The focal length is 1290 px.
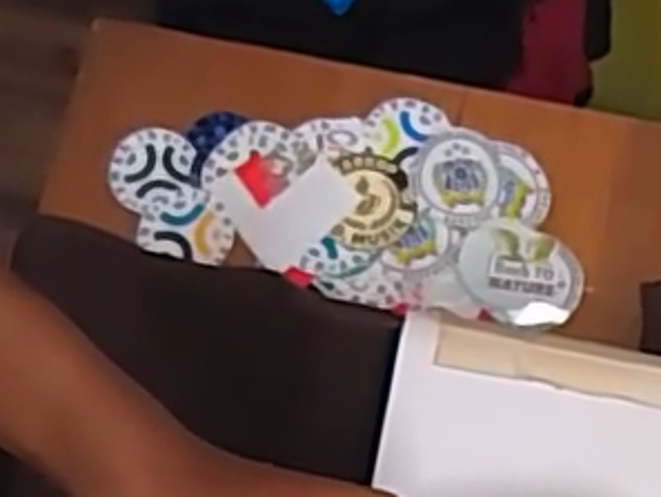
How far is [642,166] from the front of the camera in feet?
2.653

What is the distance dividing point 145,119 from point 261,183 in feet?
0.291

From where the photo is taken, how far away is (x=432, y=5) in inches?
39.57

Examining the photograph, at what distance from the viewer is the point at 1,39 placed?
1718 mm

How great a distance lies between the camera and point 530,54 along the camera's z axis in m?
1.011

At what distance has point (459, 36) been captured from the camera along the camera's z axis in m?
1.005

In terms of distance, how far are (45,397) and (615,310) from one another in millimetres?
456

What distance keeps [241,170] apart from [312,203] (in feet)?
0.160

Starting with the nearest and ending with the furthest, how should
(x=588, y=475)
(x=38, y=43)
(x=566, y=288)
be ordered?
1. (x=588, y=475)
2. (x=566, y=288)
3. (x=38, y=43)

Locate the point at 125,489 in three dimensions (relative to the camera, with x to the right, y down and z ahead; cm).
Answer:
(-6.6, 7.7, 41.7)

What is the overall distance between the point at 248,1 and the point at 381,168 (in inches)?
11.23

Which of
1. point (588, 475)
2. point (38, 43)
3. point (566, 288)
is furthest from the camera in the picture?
point (38, 43)

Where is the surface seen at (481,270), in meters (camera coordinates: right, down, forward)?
(0.091, 0.013, 0.779)

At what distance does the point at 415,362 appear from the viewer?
607 mm

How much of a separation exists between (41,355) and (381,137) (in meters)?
0.418

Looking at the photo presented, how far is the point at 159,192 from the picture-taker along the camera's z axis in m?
0.797

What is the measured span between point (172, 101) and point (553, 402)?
1.125 feet

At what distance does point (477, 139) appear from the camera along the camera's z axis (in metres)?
0.814

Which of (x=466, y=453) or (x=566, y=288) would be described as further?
(x=566, y=288)

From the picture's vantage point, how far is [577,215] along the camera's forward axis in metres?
0.806

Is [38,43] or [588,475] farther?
[38,43]

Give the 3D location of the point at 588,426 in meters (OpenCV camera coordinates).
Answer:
(0.119, 0.082, 0.597)

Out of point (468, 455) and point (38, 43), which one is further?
point (38, 43)
